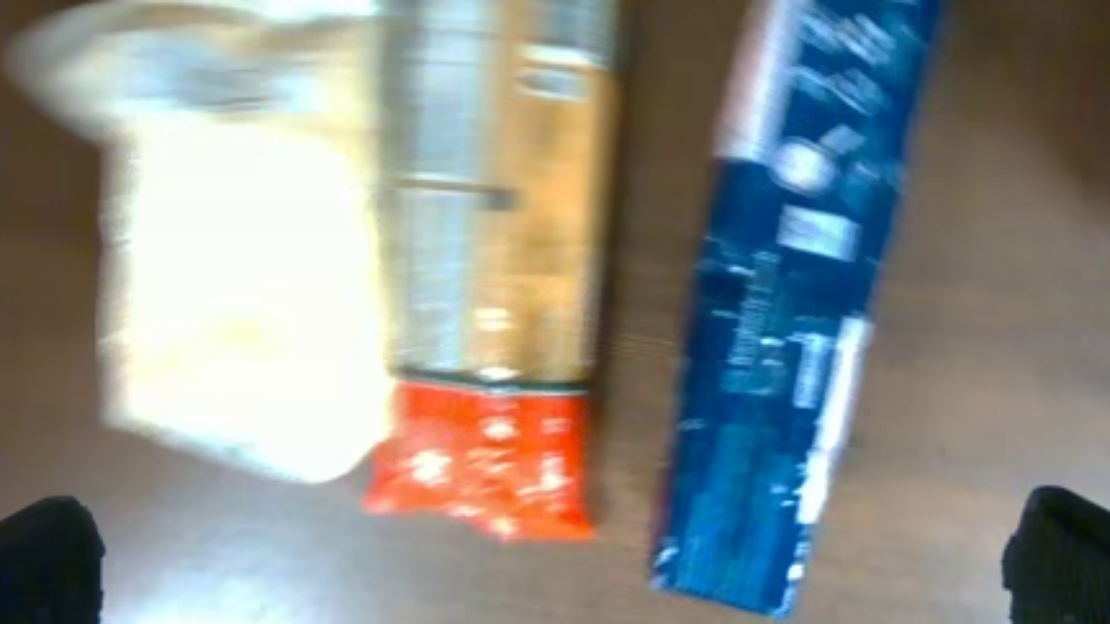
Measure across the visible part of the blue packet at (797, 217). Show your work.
Physical span ≈ 6.1 cm
Edge pixels: (715, 198), (888, 238)
Apparent span = √((888 - 715)² + (238 - 198)²) = 178 px
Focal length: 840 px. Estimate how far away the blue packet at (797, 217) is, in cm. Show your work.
Depth = focal length · physical span / apparent span = 840 · 6.1 / 178 = 28.8 cm
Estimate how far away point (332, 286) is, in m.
0.353
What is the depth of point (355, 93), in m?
0.358
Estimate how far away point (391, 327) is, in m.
0.355
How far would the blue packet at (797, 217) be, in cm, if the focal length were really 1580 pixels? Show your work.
Depth = focal length · physical span / apparent span = 1580 · 6.1 / 178 = 54.1 cm
